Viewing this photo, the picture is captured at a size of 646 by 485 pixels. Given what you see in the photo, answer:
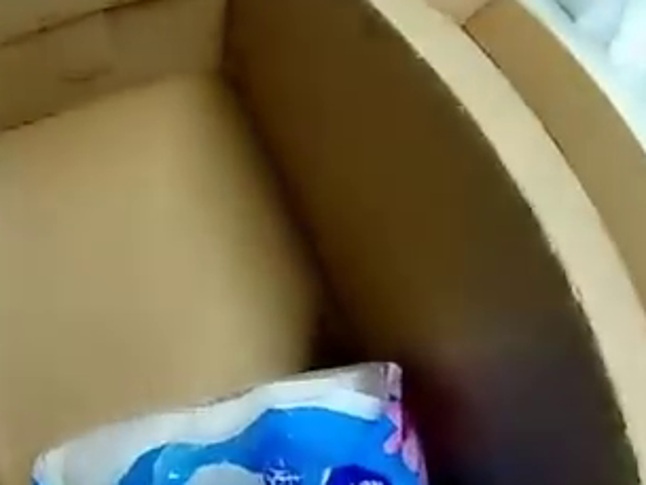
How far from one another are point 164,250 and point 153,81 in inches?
3.45

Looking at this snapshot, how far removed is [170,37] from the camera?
0.166 meters

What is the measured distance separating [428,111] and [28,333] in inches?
5.11

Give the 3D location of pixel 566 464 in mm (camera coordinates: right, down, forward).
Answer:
(45, 35, 64)

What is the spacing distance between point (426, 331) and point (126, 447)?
0.071 meters

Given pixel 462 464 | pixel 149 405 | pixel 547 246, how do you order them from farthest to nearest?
1. pixel 149 405
2. pixel 462 464
3. pixel 547 246

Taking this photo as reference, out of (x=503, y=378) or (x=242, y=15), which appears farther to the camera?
(x=242, y=15)

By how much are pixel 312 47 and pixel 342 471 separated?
10.7cm

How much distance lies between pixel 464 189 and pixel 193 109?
0.441ft

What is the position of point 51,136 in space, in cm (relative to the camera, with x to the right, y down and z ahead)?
(-10.9, -5.0, 16.0)

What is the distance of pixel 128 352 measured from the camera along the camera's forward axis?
124 millimetres

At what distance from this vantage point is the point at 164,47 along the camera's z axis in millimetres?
169

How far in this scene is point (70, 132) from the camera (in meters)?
0.163

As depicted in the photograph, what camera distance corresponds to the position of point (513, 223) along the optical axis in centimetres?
7.1

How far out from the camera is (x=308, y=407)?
0.257 feet

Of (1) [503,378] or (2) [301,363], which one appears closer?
(1) [503,378]

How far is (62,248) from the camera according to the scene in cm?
13.6

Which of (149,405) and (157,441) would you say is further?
(149,405)

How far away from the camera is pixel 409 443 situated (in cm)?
8.5

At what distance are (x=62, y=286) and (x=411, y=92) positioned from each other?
0.391 ft

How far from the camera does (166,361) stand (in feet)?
0.410

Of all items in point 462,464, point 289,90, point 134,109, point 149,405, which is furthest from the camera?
point 134,109

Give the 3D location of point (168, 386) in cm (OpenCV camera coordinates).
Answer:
(-4.5, 4.2, 12.1)
